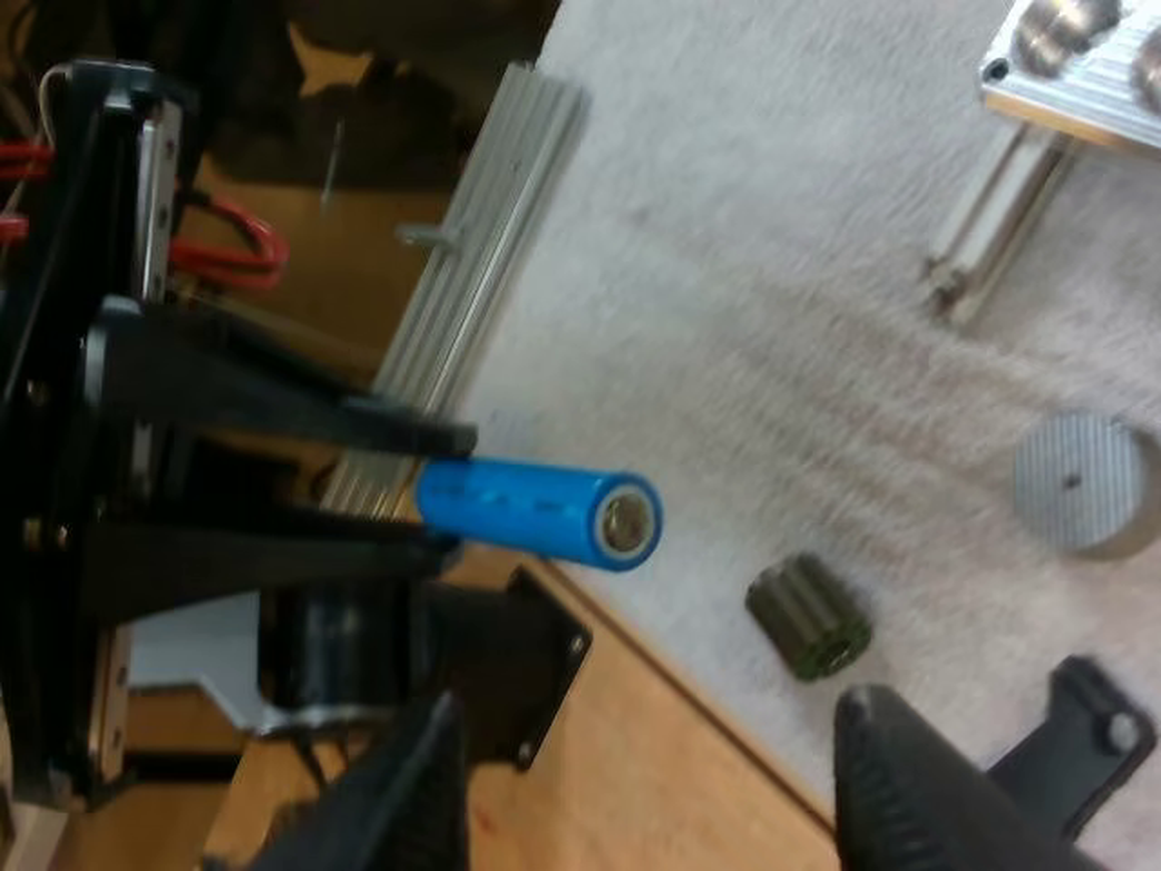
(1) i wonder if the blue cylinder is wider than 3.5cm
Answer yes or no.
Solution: No.
